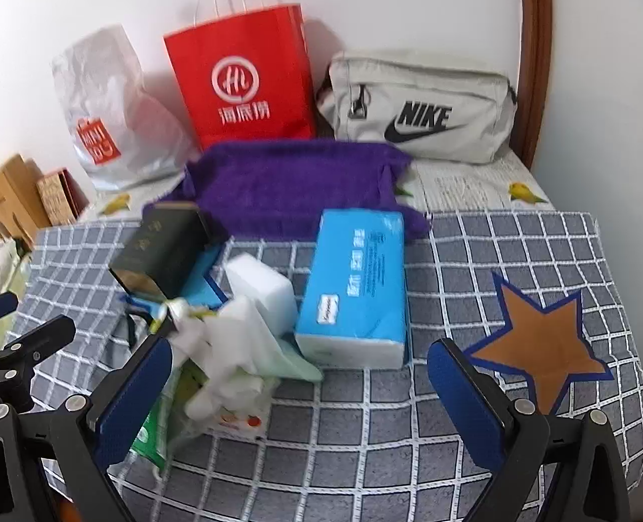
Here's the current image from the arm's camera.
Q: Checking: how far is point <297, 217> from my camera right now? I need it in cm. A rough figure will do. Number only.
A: 36
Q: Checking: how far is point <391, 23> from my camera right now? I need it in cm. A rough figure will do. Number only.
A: 47
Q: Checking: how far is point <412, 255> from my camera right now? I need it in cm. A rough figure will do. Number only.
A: 35
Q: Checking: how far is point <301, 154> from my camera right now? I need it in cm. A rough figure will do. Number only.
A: 52
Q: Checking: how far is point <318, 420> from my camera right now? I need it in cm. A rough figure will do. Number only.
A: 24
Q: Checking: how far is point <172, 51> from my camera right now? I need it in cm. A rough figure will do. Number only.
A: 40
